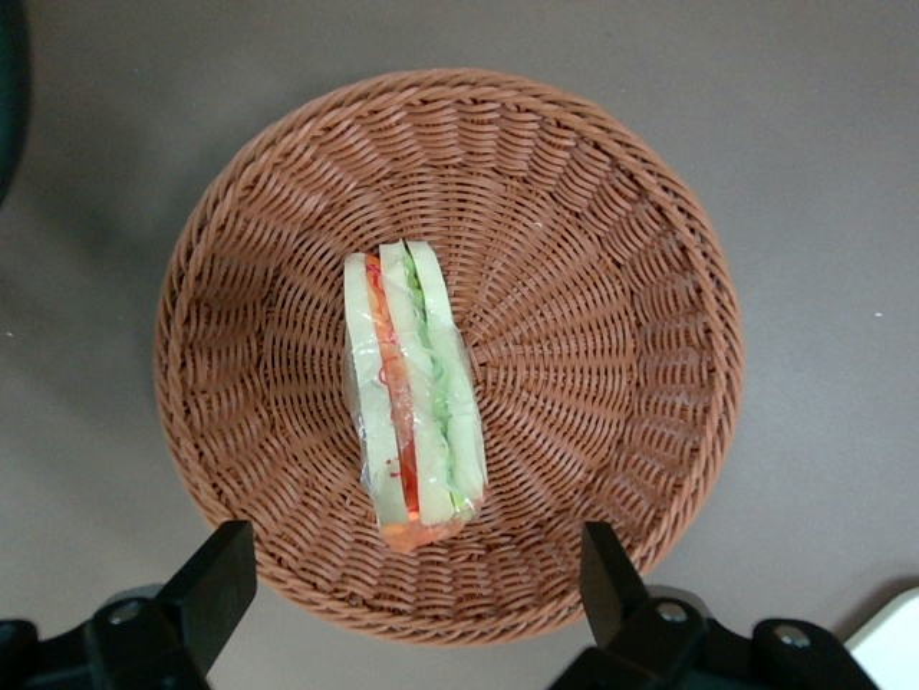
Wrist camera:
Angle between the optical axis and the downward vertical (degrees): 8
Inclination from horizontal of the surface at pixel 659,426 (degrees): 62
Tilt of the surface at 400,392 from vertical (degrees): 46
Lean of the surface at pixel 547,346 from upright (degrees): 85
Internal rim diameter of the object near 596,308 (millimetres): 272
